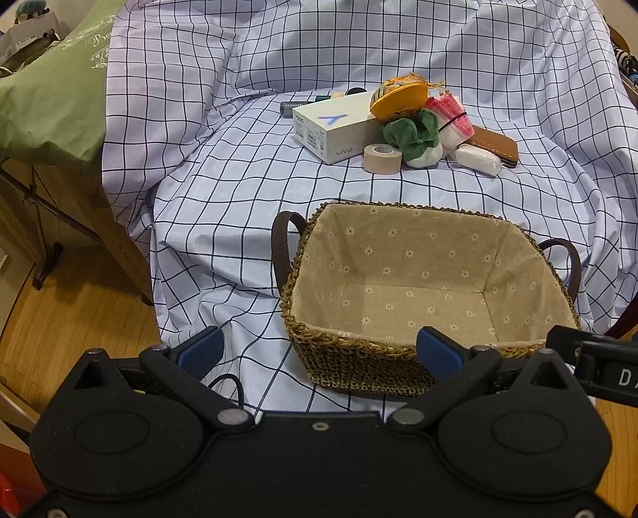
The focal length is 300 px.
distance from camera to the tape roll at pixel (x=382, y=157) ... 0.342m
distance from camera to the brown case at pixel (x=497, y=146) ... 0.382m
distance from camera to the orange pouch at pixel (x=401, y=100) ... 0.305m
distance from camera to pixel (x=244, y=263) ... 0.333m
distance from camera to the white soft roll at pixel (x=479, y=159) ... 0.338m
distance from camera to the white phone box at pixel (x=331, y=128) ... 0.345m
